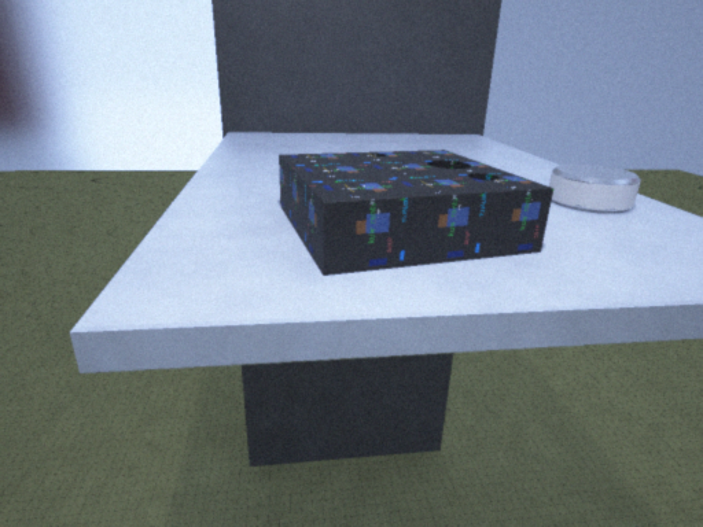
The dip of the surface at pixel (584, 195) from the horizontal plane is 90 degrees.
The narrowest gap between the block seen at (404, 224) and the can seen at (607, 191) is 107mm.
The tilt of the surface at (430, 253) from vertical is 0 degrees.
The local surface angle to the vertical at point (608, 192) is 0 degrees.
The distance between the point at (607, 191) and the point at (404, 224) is 261mm.
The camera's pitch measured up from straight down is 67 degrees.
